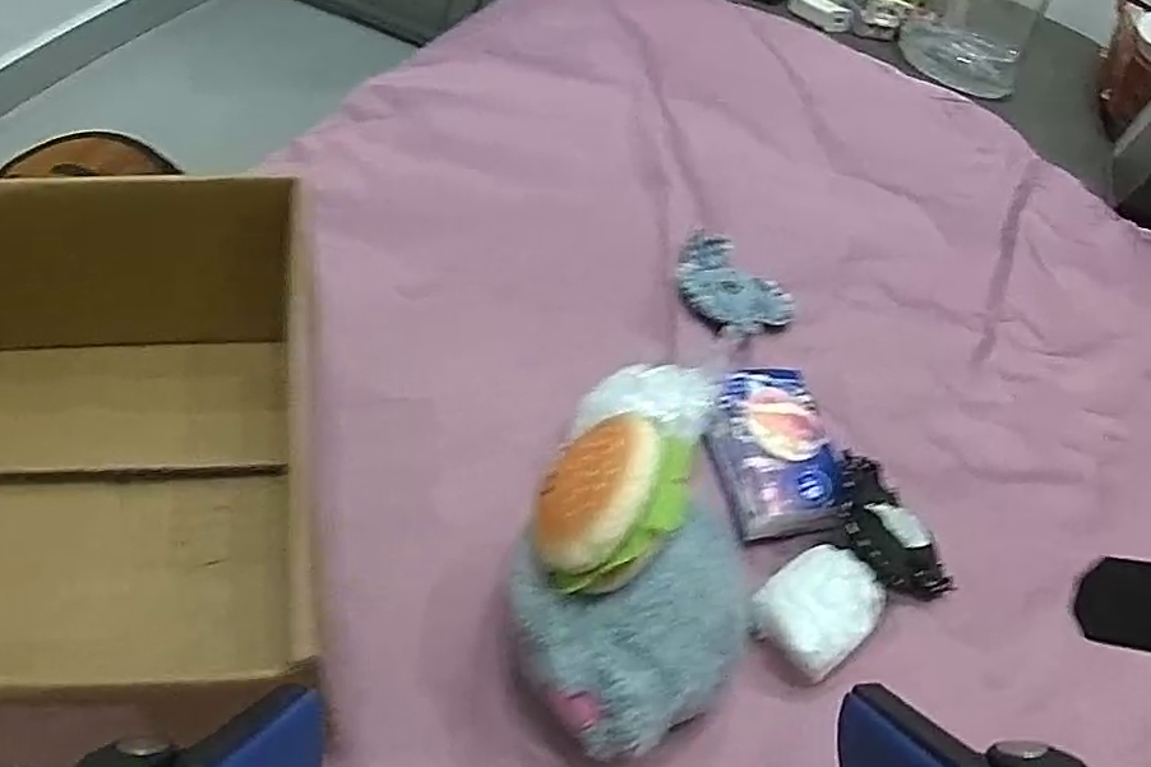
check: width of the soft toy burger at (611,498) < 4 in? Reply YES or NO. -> YES
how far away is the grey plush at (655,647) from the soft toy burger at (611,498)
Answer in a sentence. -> The 3D distance between the soft toy burger at (611,498) and the grey plush at (655,647) comes to 1.9 in.
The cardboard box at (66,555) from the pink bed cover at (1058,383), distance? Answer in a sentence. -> The distance separating the cardboard box at (66,555) and the pink bed cover at (1058,383) is roughly 18.9 in.
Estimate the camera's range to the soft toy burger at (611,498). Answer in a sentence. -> The camera is separated from the soft toy burger at (611,498) by 11.0 in.
